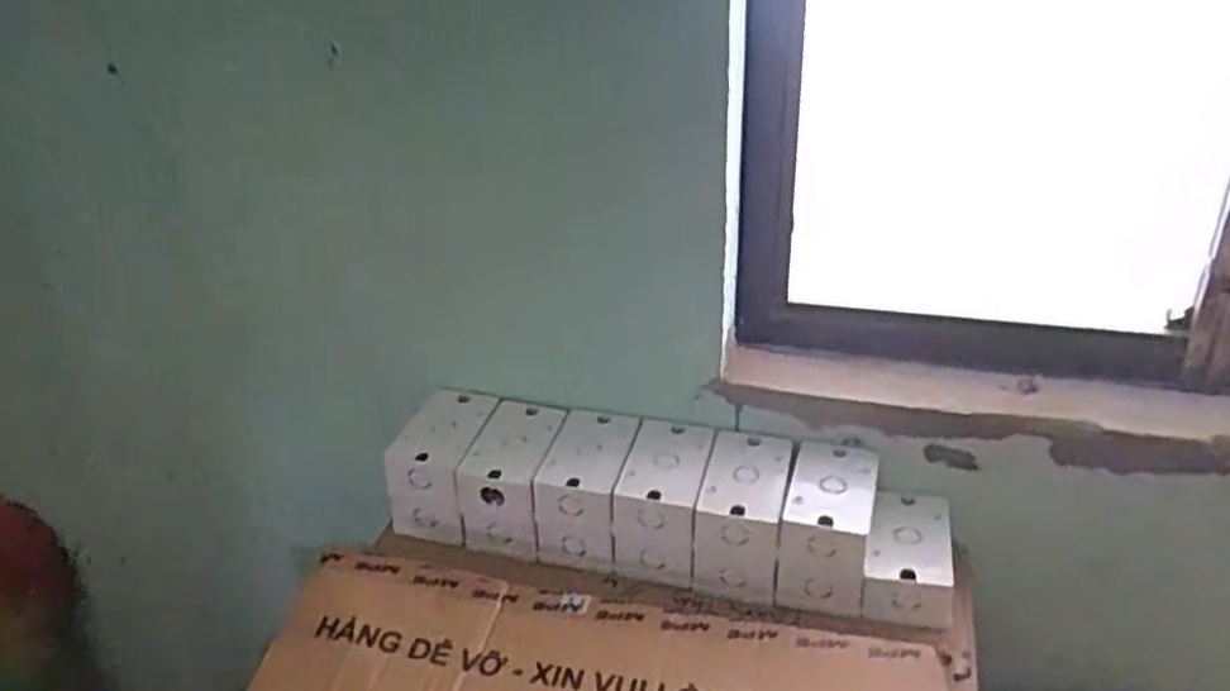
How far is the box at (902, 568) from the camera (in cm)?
70.6
